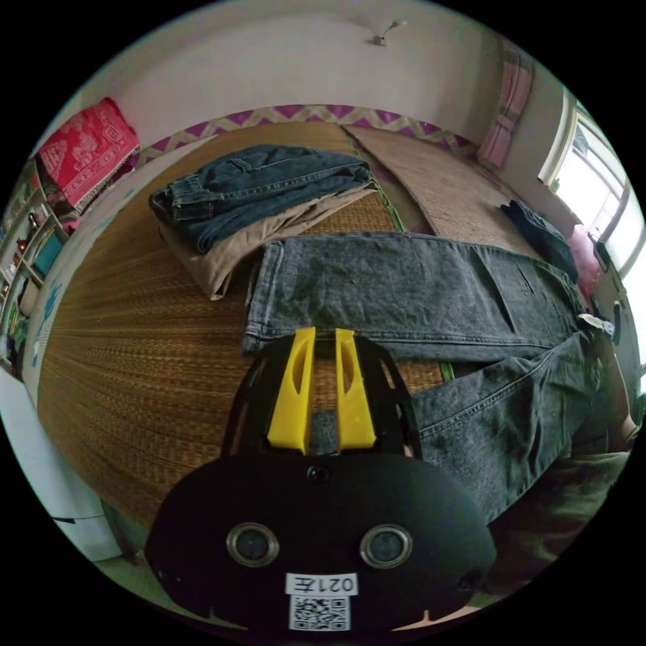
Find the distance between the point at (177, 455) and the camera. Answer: around 139 mm
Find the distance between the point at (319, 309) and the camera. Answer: around 213 mm
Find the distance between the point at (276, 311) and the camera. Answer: around 208 mm
